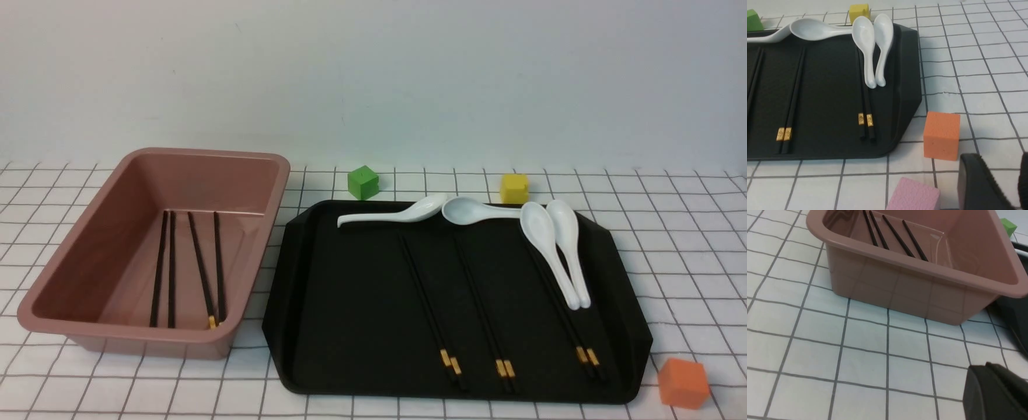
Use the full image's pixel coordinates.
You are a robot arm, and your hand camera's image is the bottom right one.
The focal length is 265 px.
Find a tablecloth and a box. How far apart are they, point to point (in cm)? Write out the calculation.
Tablecloth: at (779, 327), depth ≈ 25.5 cm
Box: at (914, 286), depth ≈ 26.8 cm
Difference across the image ≈ 13.7 cm
Depth difference = 26.8 - 25.5 = 1.3 cm
Distance = sqrt(difference across the image^2 + depth difference^2) = sqrt(13.7^2 + 1.3^2) = 13.8 cm
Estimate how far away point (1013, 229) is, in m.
0.520
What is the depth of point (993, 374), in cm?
10.5
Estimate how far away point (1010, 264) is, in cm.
28.7
